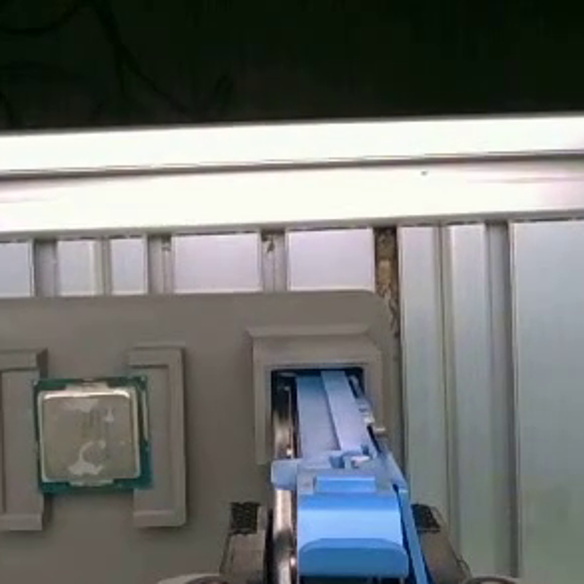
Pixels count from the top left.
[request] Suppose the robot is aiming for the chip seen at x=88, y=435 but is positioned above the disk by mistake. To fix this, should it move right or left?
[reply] left
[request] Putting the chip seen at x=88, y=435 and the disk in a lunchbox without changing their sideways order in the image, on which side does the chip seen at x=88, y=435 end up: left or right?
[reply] left
